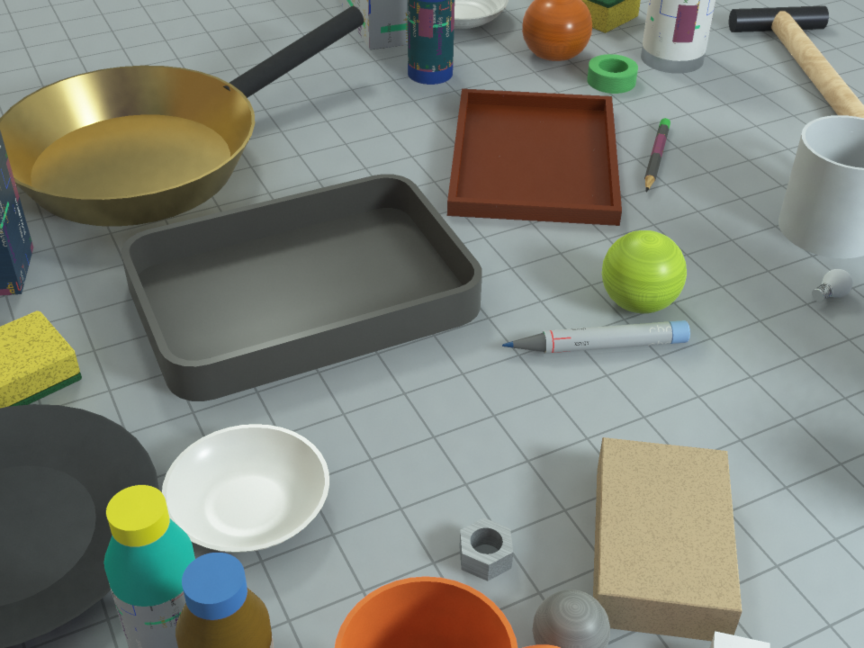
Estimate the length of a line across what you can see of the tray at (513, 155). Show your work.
Physical size ≈ 15.4 cm
Opposite edges: (453, 152), (616, 161)
Size in the image = √((616 - 453)² + (161 - 152)²) = 163 px
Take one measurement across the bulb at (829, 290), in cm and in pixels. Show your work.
Physical size ≈ 3.5 cm
Opposite edges: (819, 301), (848, 272)
Size in the image = √((848 - 819)² + (301 - 272)²) = 41 px
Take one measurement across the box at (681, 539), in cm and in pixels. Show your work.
Physical size ≈ 8.6 cm
Opposite edges: (594, 537), (735, 541)
Size in the image = √((735 - 594)² + (541 - 537)²) = 141 px
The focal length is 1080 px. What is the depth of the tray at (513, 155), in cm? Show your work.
Depth = focal length · physical size / size in the image = 1080 · 15.4 / 163 = 102.0 cm
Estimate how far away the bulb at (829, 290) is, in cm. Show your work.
Depth = focal length · physical size / size in the image = 1080 · 3.5 / 41 = 92.2 cm
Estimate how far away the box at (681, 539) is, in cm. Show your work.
Depth = focal length · physical size / size in the image = 1080 · 8.6 / 141 = 65.9 cm
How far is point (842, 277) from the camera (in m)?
0.884
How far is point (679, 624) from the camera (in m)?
0.643
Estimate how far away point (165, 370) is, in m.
0.796
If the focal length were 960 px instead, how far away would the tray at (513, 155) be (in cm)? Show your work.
Depth = focal length · physical size / size in the image = 960 · 15.4 / 163 = 90.7 cm
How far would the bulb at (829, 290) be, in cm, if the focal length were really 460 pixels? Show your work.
Depth = focal length · physical size / size in the image = 460 · 3.5 / 41 = 39.3 cm
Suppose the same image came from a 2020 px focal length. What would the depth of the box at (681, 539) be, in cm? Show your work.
Depth = focal length · physical size / size in the image = 2020 · 8.6 / 141 = 123.2 cm
